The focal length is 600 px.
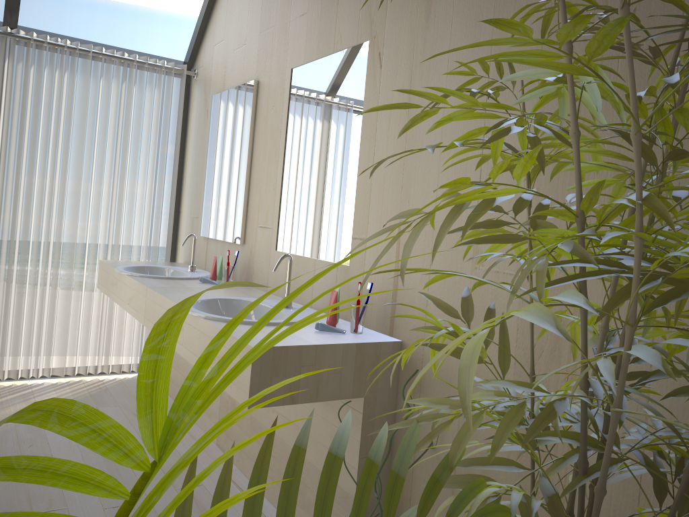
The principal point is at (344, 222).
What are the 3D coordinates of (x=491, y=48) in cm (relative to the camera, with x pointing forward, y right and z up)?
(171, 42, 50)

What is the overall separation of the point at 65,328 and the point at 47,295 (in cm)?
23

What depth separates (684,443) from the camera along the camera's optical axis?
2.08 feet

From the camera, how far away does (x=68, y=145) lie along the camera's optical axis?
12.0ft

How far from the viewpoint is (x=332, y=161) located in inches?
95.9

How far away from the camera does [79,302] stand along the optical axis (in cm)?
373

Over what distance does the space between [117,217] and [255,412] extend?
1906 millimetres

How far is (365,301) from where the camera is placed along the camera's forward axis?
2.16 metres

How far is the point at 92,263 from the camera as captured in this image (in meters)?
3.78

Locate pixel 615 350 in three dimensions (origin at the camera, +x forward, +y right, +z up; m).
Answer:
(0.74, 0.33, -0.16)

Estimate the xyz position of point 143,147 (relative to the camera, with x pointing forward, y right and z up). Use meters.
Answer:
(3.93, -1.33, 0.49)

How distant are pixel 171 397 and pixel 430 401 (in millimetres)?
3243

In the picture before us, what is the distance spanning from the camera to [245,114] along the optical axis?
3.19 metres

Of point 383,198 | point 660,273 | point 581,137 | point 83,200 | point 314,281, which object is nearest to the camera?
point 314,281

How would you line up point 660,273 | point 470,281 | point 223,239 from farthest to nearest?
1. point 223,239
2. point 470,281
3. point 660,273

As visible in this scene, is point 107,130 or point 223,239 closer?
point 223,239

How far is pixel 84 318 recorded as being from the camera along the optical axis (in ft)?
12.5

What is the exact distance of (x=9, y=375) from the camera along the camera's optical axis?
141 inches

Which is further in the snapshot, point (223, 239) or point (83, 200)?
point (83, 200)

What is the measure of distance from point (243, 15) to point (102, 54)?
1.01 metres

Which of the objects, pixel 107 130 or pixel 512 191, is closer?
pixel 512 191

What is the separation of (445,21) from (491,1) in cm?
20

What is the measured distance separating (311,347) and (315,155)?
40.3 inches
